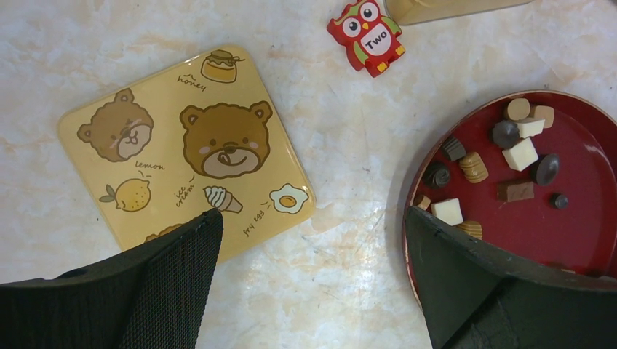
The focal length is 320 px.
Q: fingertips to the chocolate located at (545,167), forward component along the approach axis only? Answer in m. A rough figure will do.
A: 0.14 m
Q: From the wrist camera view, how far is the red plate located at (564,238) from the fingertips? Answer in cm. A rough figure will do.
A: 38 cm
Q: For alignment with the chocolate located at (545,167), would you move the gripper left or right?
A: Right
